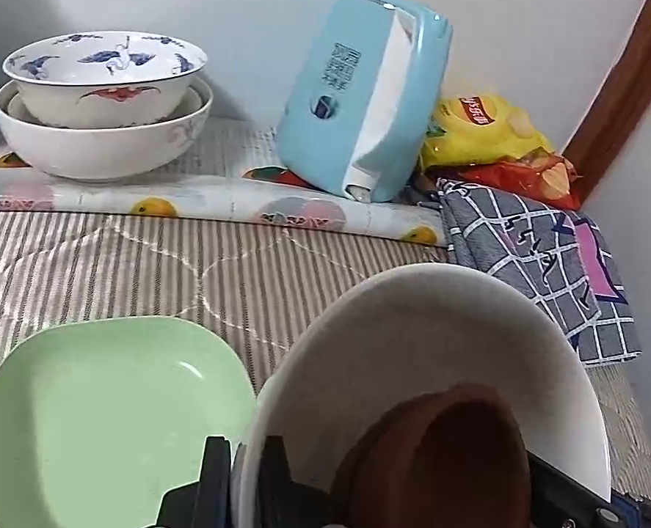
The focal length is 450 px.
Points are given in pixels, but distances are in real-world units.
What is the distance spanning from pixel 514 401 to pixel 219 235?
0.908 ft

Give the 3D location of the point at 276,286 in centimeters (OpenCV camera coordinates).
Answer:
(-3.8, 1.7, 34.5)

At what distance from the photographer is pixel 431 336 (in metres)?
0.137

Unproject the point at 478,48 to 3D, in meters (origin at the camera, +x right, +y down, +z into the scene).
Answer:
(0.208, -0.285, 0.519)

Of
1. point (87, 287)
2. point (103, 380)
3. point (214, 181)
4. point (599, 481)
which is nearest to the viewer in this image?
point (599, 481)

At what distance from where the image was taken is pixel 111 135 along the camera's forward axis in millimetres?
286

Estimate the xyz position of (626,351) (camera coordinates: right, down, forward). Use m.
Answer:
(0.358, 0.082, 0.435)

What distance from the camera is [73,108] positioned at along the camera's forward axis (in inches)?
11.22

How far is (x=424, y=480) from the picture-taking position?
4.58 inches

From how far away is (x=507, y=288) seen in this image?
0.417ft

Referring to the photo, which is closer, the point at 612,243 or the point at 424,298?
the point at 424,298

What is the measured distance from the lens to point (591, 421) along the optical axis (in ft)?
0.407

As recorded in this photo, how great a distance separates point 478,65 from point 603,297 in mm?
325

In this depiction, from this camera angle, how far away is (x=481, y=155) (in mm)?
498

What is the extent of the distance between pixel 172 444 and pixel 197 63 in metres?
0.322

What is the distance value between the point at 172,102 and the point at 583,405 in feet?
1.140

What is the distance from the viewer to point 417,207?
473mm

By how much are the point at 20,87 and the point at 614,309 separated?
0.635 meters

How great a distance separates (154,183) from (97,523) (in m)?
0.273

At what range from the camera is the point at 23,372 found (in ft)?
0.646

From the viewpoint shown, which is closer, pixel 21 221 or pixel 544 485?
pixel 544 485

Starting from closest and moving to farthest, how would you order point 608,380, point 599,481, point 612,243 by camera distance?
1. point 599,481
2. point 608,380
3. point 612,243
